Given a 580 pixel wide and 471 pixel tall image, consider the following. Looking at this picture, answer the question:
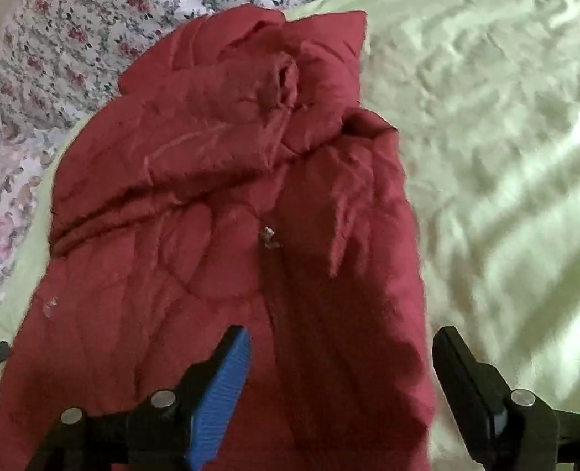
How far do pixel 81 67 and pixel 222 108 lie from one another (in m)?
0.481

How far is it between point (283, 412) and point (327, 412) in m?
0.025

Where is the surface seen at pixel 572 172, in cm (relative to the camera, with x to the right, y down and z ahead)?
(17.6, -4.2, 15.7)

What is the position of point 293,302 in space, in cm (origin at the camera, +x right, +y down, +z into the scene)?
(0.2, 3.5, 17.6)

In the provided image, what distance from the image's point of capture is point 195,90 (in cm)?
28.8

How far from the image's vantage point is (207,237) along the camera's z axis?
26.0cm

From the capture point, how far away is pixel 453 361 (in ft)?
0.278

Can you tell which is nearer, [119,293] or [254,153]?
[254,153]

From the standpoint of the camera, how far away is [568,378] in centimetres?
10.3

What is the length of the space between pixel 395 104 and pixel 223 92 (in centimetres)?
15.1

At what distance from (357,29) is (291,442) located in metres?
0.347

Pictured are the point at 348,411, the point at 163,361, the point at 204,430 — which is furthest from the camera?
the point at 163,361

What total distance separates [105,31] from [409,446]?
0.676 metres

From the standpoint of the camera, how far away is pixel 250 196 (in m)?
0.253

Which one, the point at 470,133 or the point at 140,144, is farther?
the point at 140,144

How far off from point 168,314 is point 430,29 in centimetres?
37.4

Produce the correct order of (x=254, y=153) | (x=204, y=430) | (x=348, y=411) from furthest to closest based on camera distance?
(x=254, y=153)
(x=348, y=411)
(x=204, y=430)

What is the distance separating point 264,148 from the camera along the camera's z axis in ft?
0.804

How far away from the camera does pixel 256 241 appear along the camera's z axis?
0.227 metres

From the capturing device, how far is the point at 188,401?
0.247 ft

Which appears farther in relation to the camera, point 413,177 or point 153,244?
point 153,244

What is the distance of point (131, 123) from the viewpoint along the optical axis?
300 mm

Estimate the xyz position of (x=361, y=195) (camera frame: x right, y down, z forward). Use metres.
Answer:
(0.039, -0.022, 0.182)
